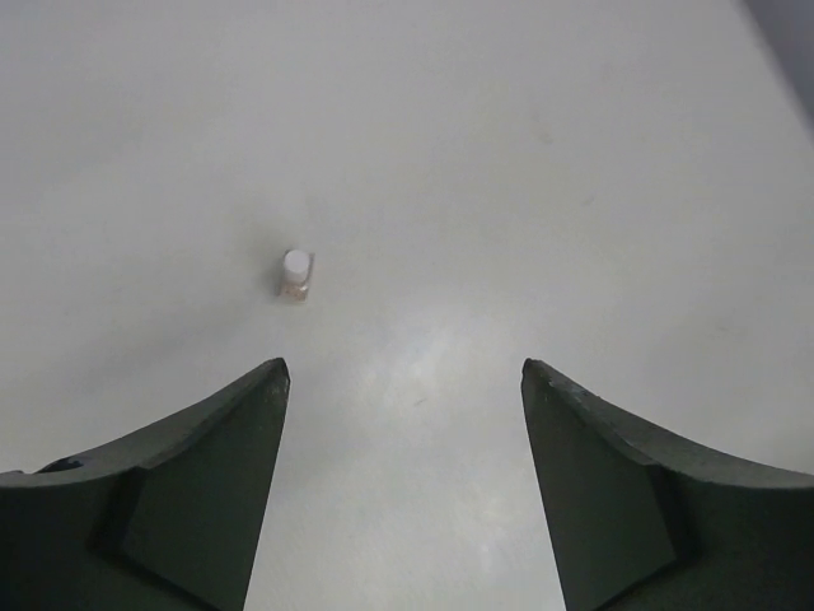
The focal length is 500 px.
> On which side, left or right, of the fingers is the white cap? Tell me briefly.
Left for the white cap.
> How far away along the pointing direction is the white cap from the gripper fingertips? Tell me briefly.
0.166 metres.
